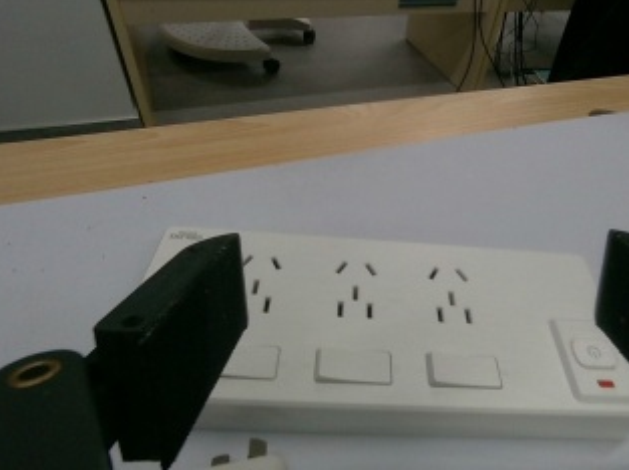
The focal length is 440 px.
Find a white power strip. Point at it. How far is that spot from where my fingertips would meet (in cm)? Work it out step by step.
Where the fingertips would meet: at (411, 258), depth ≈ 11.4 cm
White power strip: at (410, 338), depth ≈ 18.2 cm
Forward = object depth - fingertip depth = 18.2 - 11.4 = 6.8 cm
Right of the fingertips ≈ 0.6 cm
Down from the fingertips ≈ 3.8 cm
Total distance = √(forward² + right² + down²) = √(6.8² + 0.6² + 3.8²) = 7.8 cm
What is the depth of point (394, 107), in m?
0.407
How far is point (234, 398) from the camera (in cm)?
15.7
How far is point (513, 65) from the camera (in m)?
1.790
